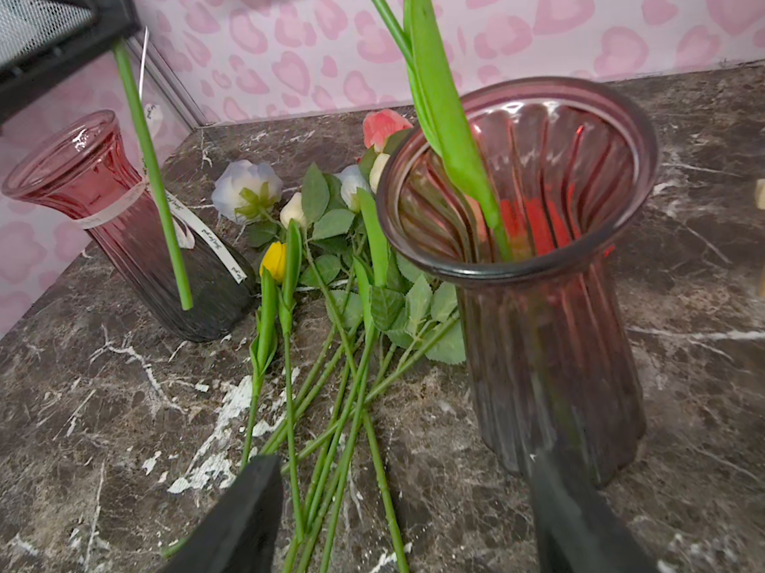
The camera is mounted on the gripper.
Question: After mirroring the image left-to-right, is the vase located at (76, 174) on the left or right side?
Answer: right

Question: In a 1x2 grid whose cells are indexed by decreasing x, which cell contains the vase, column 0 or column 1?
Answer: column 1

